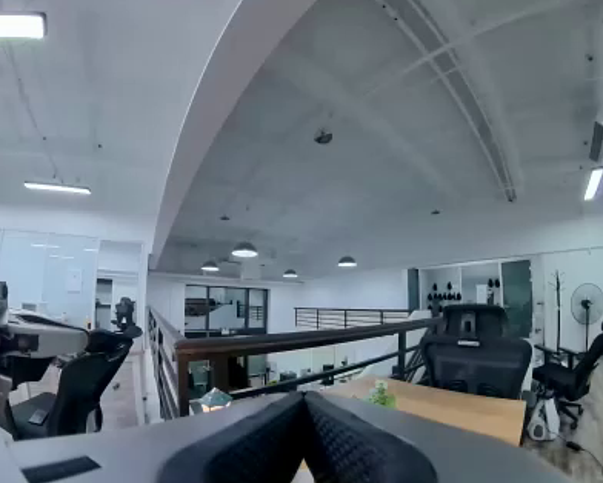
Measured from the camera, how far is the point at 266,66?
2.16 m

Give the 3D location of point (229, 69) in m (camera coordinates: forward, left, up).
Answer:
(0.918, 0.315, 0.766)

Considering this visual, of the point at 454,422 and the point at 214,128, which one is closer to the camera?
the point at 454,422

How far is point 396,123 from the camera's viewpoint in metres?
2.86

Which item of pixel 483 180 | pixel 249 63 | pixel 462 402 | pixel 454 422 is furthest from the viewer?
pixel 483 180

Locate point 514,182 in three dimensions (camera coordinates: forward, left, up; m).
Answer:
(3.462, -3.989, 1.275)

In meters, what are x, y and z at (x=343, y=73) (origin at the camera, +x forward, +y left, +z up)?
(2.231, -0.425, 1.801)

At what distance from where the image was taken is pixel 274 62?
2113 millimetres

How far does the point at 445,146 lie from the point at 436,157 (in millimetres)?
284

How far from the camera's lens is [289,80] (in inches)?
91.91

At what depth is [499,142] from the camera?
104.24 inches

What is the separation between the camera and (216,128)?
4.199ft

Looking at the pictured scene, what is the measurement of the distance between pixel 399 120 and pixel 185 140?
261.8 centimetres

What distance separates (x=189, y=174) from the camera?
1.73m

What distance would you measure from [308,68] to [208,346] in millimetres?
2641

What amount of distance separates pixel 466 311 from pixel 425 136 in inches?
118.15

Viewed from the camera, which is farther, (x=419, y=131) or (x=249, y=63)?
(x=419, y=131)

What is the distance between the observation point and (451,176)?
3.81m

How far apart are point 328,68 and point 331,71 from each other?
0.169ft

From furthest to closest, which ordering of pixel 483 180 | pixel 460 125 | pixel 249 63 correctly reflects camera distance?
pixel 483 180 > pixel 460 125 > pixel 249 63

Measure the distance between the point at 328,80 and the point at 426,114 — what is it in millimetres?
1322

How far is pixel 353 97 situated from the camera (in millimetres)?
2533

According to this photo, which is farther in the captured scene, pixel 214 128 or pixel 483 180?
pixel 483 180
